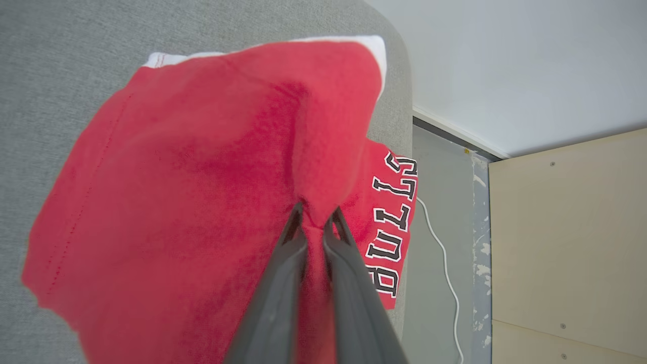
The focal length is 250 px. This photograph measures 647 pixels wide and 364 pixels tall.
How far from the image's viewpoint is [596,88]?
571 millimetres

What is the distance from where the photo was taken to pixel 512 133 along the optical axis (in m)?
0.814

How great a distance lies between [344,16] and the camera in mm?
294

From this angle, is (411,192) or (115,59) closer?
(115,59)

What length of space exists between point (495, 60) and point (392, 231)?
1.796 ft

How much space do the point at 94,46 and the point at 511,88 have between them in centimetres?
80.1

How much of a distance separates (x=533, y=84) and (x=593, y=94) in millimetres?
168

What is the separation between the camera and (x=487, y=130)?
81.7 cm

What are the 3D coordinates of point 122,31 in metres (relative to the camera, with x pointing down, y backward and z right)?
(-0.119, -0.167, -0.142)

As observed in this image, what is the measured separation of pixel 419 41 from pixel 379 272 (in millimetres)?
509

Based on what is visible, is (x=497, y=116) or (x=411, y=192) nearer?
(x=411, y=192)

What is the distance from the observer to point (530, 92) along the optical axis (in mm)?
618

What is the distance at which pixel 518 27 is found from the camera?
455 millimetres

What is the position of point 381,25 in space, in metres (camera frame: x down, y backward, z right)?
(-0.244, -0.339, 0.079)

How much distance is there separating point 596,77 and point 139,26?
0.860 m

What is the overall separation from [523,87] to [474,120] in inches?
6.59

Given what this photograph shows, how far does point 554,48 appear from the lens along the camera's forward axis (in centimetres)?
48.7

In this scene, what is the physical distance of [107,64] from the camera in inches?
6.32

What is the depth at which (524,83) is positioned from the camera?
1.944 ft

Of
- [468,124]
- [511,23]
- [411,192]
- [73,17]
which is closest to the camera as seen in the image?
[73,17]

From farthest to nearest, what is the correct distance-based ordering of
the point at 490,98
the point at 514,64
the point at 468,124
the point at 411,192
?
the point at 468,124 → the point at 490,98 → the point at 514,64 → the point at 411,192

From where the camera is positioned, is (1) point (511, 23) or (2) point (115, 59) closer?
(2) point (115, 59)

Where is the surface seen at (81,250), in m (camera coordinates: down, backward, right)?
(0.026, -0.124, -0.126)
